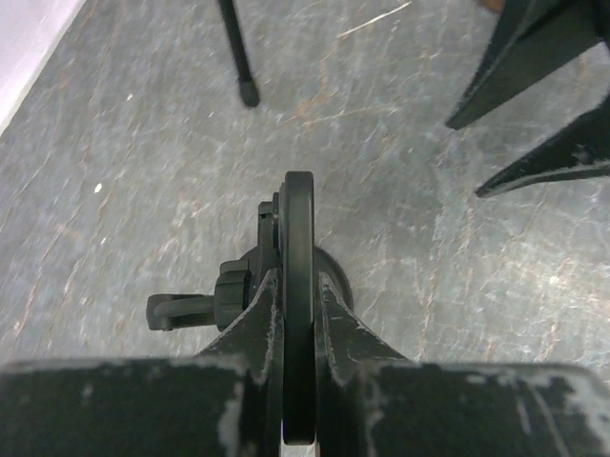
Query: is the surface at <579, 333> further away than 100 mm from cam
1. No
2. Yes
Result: 2. Yes
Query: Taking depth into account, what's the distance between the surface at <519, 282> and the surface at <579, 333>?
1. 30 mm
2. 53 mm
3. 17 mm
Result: 2. 53 mm
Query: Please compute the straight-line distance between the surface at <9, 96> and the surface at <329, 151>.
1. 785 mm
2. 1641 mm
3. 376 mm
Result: 3. 376 mm
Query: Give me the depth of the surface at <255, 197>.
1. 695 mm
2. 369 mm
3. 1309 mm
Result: 2. 369 mm
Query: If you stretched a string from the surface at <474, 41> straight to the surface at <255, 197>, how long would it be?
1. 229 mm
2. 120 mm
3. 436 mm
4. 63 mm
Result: 1. 229 mm
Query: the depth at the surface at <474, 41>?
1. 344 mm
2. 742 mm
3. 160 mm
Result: 1. 344 mm
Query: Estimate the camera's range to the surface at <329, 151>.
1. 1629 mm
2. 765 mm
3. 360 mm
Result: 3. 360 mm
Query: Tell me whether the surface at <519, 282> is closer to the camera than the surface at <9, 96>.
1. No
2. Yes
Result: 2. Yes
